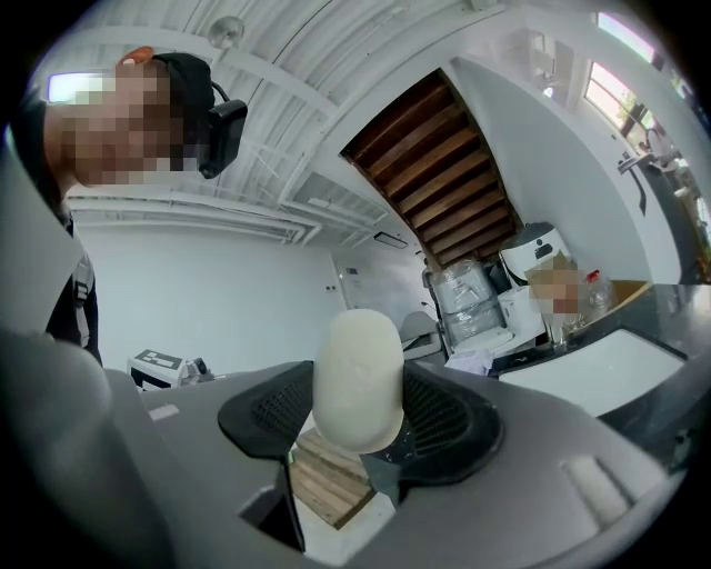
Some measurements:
Roughly how far is point <323, 273> from point <324, 308> in the actual scene (m)? Round it.
approx. 0.6 meters
How much farther from the camera is point <401, 230> than point <462, 181> (m)? Round it.
approx. 2.2 meters
Say the depth of point <421, 327>. Give it in m. Round it.
approx. 1.7 meters
Hey, which is nearer the camera, point <218, 238> or point <392, 142>?
point <392, 142>
Depth estimate for point <324, 308>, please. Give it in m. Round it.
approx. 2.3 meters
dist point <462, 181> to point <421, 327> (m)? Round it.
approx. 1.8 meters
i need the depth for point <323, 273>
Give it in m. Round it.
approx. 2.6 meters
